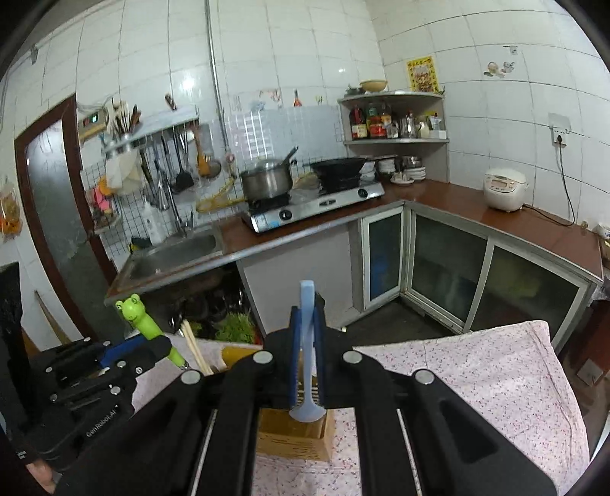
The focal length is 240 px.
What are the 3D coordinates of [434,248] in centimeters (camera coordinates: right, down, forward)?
(70.1, -1.0, 114.0)

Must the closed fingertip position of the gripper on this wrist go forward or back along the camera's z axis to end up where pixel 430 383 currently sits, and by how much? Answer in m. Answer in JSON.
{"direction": "back", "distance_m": 0.073}

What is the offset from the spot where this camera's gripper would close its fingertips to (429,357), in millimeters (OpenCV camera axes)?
(224, 159, 223)

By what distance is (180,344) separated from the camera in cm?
47.2

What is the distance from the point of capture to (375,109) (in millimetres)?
1369

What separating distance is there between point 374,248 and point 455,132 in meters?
1.010

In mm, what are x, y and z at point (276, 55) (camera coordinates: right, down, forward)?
(-188, -1255, 1119)

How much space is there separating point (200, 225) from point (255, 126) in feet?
2.223

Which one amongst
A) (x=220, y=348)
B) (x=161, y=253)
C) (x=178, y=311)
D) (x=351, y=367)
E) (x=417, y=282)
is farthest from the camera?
(x=417, y=282)

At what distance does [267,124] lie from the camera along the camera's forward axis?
1281 millimetres

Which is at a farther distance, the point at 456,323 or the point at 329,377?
the point at 456,323

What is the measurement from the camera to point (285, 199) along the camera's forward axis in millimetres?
1104

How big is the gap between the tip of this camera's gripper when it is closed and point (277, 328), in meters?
1.112

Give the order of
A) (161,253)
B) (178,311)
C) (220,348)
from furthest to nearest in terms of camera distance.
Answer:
1. (178,311)
2. (161,253)
3. (220,348)

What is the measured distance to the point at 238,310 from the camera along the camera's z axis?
1284mm

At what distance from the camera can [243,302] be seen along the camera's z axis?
4.236ft

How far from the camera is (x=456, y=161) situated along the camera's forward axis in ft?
4.213

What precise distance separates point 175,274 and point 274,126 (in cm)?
104.1

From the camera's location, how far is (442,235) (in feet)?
3.450

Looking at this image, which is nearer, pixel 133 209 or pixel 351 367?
pixel 351 367

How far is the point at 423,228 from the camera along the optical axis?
1.162 m

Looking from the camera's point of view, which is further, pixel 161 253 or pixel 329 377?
pixel 161 253

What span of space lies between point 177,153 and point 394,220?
4.049ft

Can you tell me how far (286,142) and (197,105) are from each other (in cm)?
61.3

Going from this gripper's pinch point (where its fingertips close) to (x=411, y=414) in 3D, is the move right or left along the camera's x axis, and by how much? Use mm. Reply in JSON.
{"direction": "right", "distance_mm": 31}

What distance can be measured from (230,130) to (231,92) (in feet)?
0.817

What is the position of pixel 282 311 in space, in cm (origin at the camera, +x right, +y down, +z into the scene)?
(-11.7, 30.6, 114.5)
